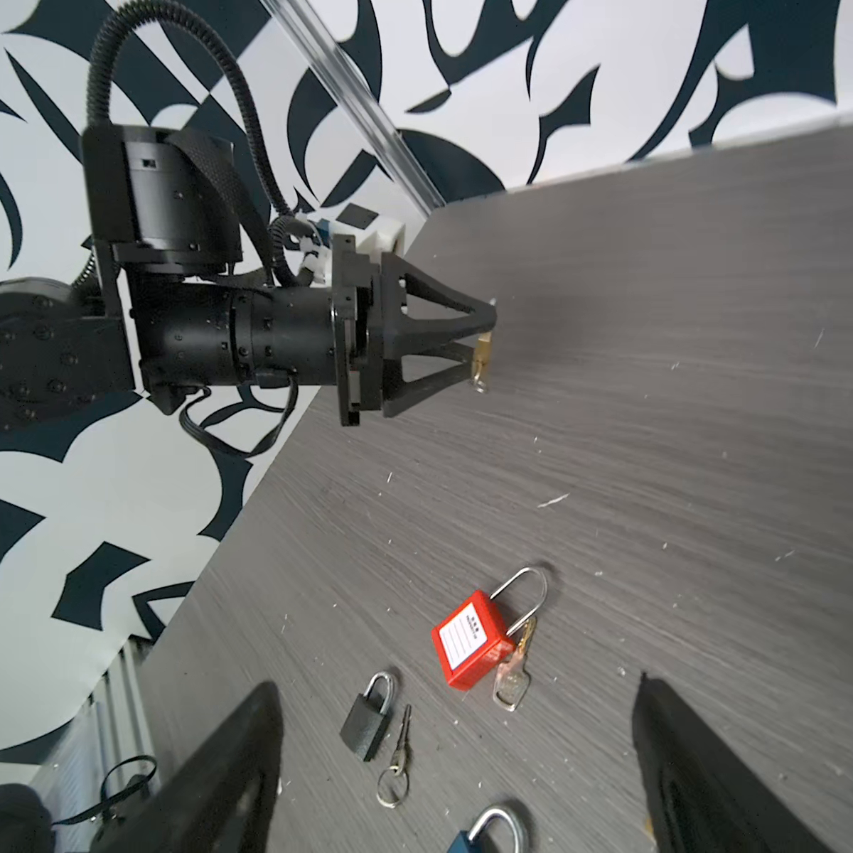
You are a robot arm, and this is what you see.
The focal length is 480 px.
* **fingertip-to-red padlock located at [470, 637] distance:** 8.9 inches
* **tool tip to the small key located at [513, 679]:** 8.8 inches
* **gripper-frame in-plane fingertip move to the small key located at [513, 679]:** right by 1.4 inches; down by 6.9 inches
